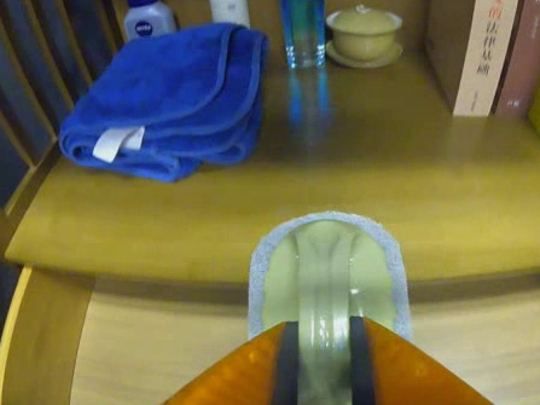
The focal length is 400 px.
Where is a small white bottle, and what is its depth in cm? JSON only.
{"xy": [147, 16], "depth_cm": 40.1}
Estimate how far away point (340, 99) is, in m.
0.403
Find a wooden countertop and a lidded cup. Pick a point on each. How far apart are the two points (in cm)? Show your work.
Wooden countertop: pixel (453, 198), depth ~ 29.9 cm
Lidded cup: pixel (364, 34), depth ~ 39.2 cm
Offset in the image plane ~ 19.9 cm
Depth offset = 39.2 - 29.9 = 9.3 cm
Straight-line distance = sqrt(offset in the image plane**2 + depth offset**2) = sqrt(19.9**2 + 9.3**2) = 22.0 cm
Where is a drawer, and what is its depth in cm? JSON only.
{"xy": [138, 354], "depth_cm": 31.6}
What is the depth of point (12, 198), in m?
0.283
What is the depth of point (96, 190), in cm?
31.5
